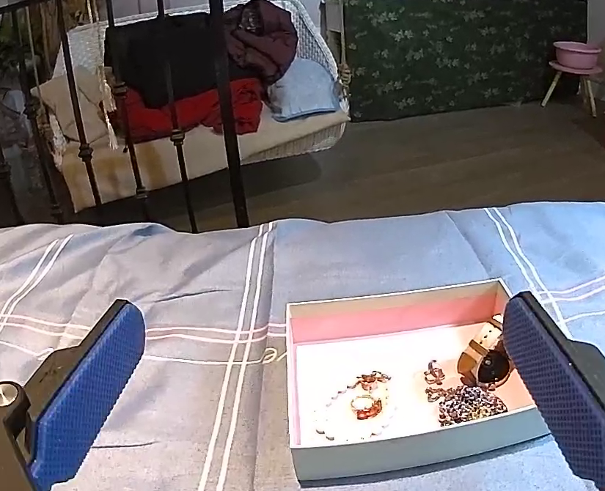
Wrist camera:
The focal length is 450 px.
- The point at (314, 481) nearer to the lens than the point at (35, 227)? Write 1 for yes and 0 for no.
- 1
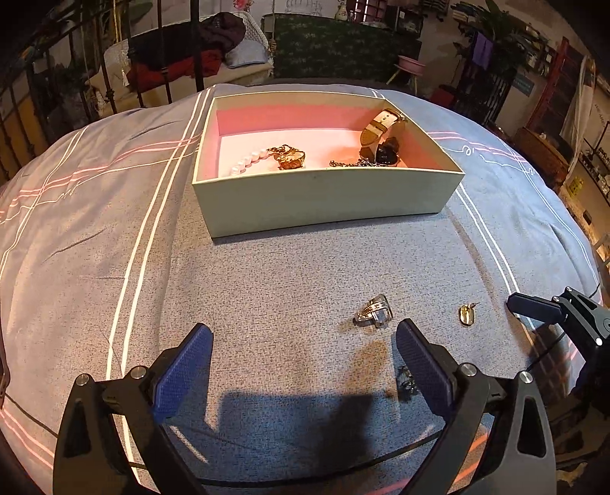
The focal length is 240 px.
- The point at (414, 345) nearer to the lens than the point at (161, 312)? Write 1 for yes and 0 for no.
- 1
